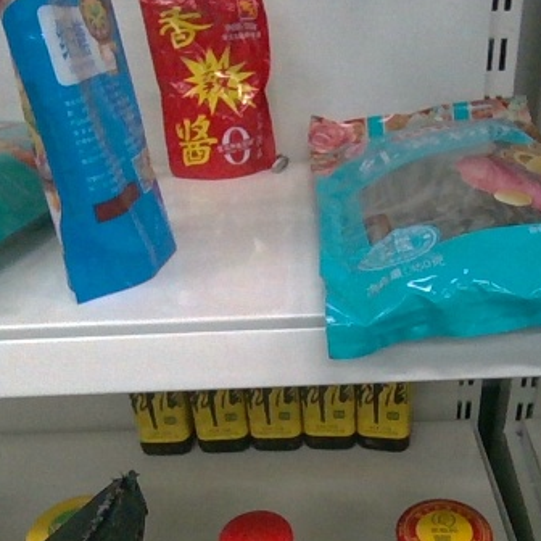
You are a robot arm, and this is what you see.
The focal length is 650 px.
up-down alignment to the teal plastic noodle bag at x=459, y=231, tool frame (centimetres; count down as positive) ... +3.9
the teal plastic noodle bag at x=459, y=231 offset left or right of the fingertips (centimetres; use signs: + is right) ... +4.9
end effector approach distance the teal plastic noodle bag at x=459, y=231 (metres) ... 0.233
